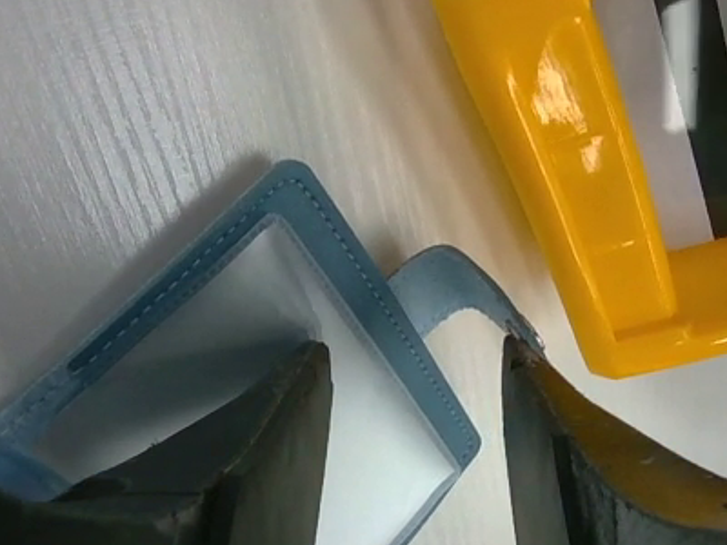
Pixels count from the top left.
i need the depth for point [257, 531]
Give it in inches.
Around 3.4 inches.
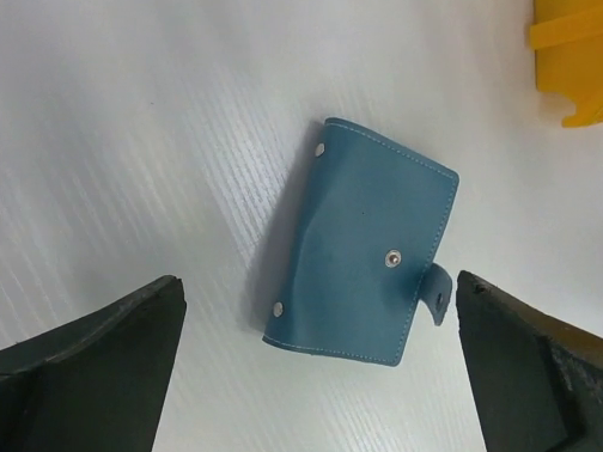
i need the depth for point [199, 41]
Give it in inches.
Around 7.4 inches.
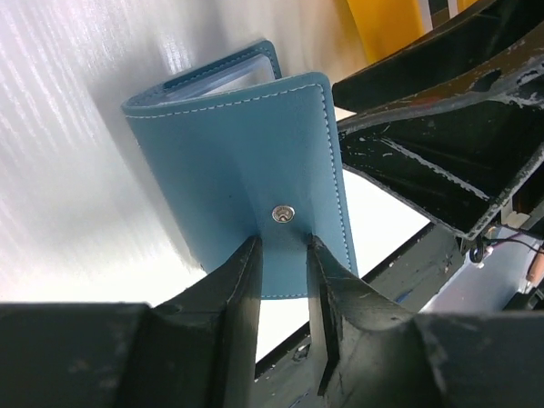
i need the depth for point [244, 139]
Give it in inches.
Around 4.8 inches.
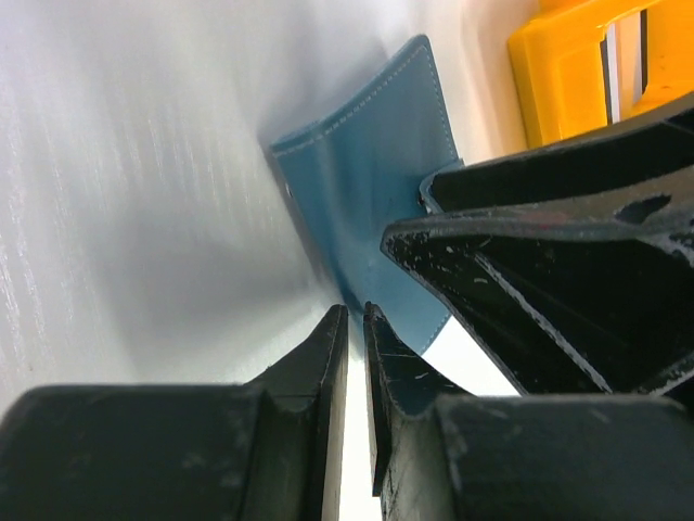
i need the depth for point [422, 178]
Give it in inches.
Around 6.3 inches.
